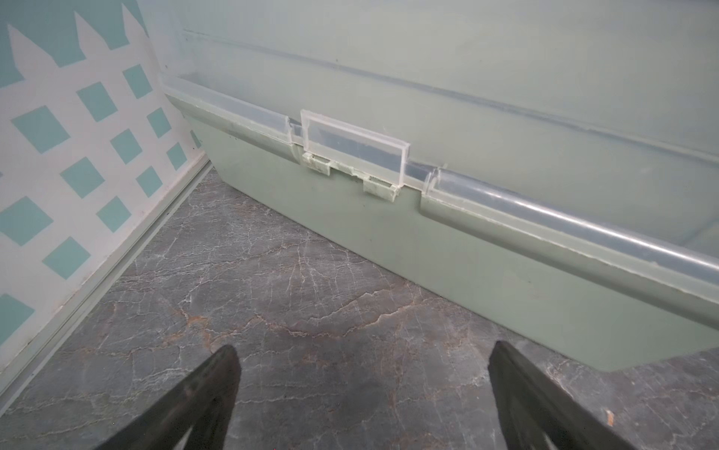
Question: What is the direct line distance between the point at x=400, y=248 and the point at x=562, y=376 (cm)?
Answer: 14 cm

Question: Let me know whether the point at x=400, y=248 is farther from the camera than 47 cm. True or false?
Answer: false

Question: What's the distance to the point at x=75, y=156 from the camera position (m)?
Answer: 0.26 m

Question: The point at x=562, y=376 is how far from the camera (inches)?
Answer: 7 in

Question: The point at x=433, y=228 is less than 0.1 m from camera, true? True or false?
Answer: false

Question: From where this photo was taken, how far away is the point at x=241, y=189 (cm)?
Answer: 28 cm

